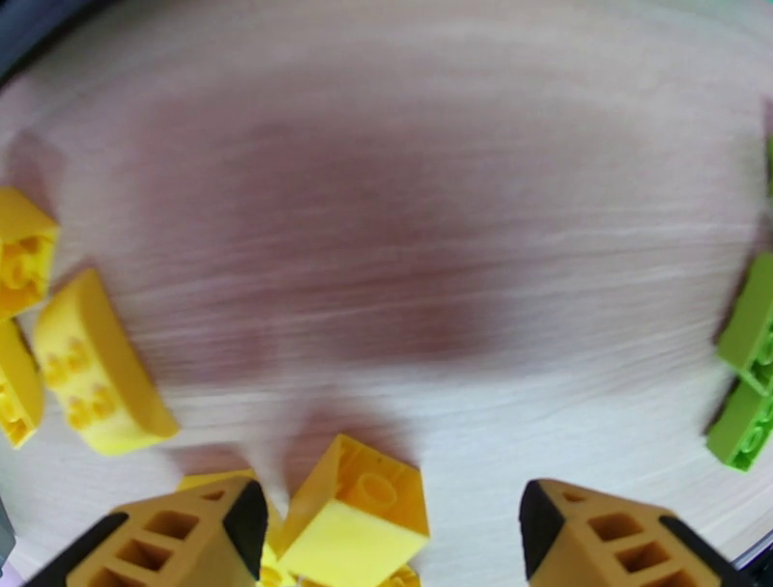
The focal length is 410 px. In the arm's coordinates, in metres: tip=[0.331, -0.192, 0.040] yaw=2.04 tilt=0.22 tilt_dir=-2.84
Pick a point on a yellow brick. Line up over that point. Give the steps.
Yellow brick: at (108, 398)
Spot straight below the gripper: (393, 429)
Error right in the image ~ -0.088 m
Error up in the image ~ 0.017 m
Image right, in the arm's axes = (cos(yaw), sin(yaw)) = (cos(2.04), sin(2.04)) = (-0.452, 0.892)
Image up, in the arm's axes = (-sin(yaw), cos(yaw)) = (-0.892, -0.452)
Move = error right * image right + error up * image up = -0.088 * (-0.452, 0.892) + 0.017 * (-0.892, -0.452) = (0.025, -0.086) m
Goal = tip + move = (0.331, -0.192) + (0.025, -0.086) = (0.356, -0.278) m
Length of the move = sqrt(0.025**2 + (-0.086)**2) = 0.090 m
Lined up already (within 0.02 m)? 0.090 >= 0.02, so no
